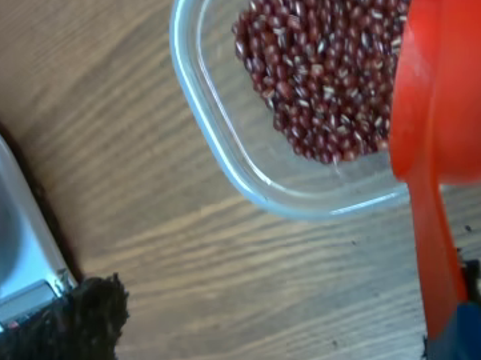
The gripper's remaining advance to be level with the orange scoop is 3 cm.
To aim directly at the orange scoop, the end effector must shift, in its own camera frame, up.
Relative to the end effector, the orange scoop falls on the right.
